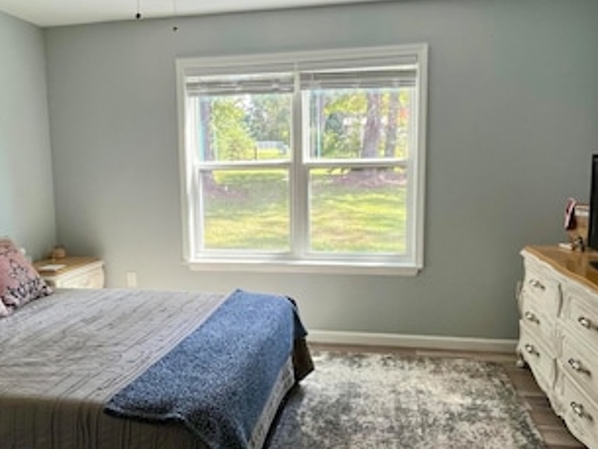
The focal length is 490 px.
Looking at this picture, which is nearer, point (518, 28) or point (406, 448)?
point (406, 448)

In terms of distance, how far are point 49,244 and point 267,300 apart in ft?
7.51

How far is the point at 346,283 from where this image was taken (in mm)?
3854

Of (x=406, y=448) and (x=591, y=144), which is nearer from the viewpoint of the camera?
(x=406, y=448)

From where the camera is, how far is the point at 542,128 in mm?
3511

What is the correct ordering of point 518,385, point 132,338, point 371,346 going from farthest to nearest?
point 371,346
point 518,385
point 132,338

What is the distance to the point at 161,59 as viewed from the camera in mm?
3835

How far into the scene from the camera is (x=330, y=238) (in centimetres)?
392

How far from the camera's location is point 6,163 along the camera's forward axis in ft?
11.7

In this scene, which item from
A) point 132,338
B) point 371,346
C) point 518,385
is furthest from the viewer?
point 371,346

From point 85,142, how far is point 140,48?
0.90 m

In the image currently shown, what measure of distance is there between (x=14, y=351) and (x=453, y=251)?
2894 mm

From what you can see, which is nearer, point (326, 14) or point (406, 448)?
point (406, 448)

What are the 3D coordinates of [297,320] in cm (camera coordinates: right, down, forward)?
(-2, 58, 298)

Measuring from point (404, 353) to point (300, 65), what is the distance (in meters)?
2.28

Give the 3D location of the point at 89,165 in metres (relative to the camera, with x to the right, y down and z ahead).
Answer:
(-1.78, -0.49, 4.03)

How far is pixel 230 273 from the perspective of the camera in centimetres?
401

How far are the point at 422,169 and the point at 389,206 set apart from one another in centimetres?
38

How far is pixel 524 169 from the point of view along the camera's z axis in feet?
11.7

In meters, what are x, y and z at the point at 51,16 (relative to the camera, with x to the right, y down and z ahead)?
(-1.90, -1.59, 3.66)

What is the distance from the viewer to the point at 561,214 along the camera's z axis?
3.57 m

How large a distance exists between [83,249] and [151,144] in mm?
1122

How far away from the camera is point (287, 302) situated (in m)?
2.94
